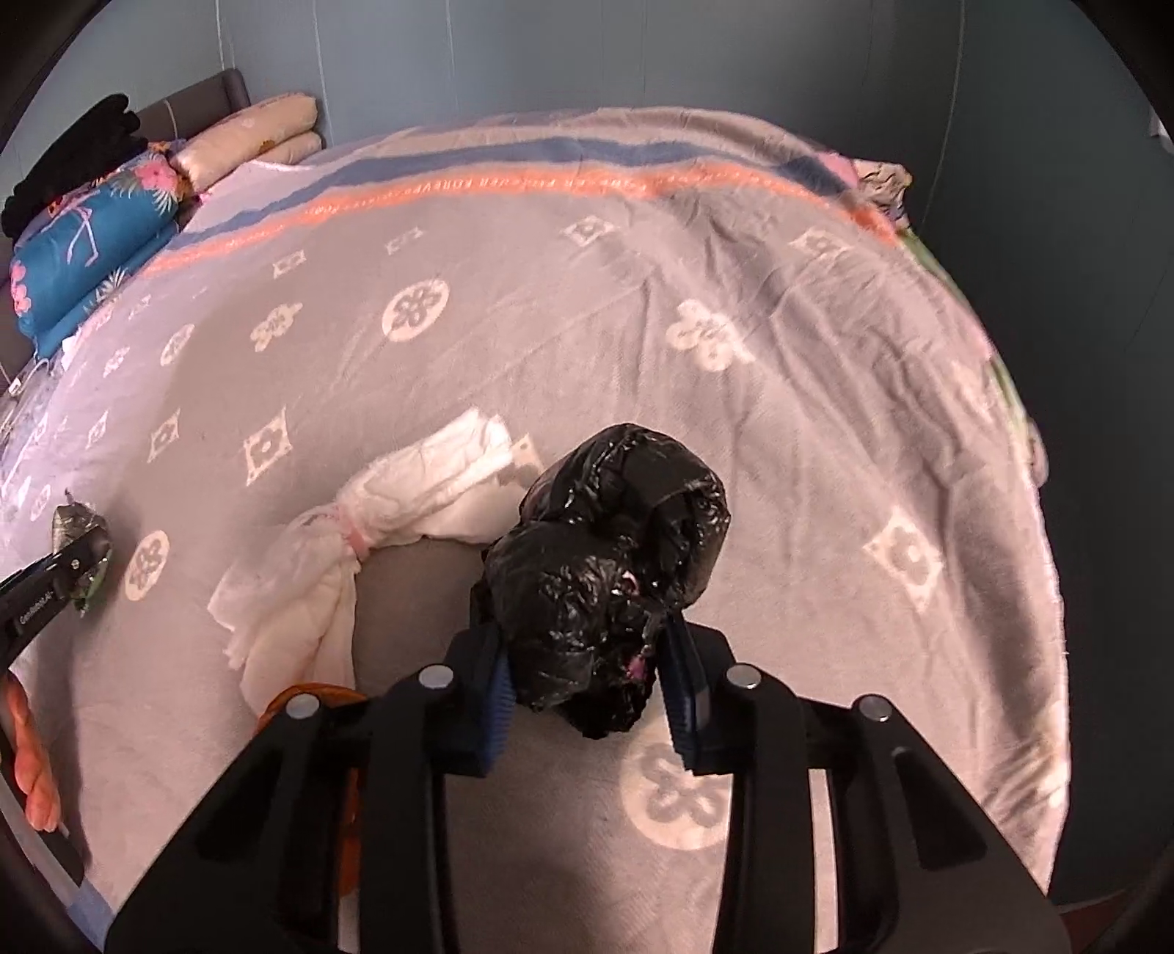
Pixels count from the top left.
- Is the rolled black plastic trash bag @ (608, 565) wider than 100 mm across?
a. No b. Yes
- a. No
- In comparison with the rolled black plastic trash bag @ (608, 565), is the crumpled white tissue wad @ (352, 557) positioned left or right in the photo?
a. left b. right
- a. left
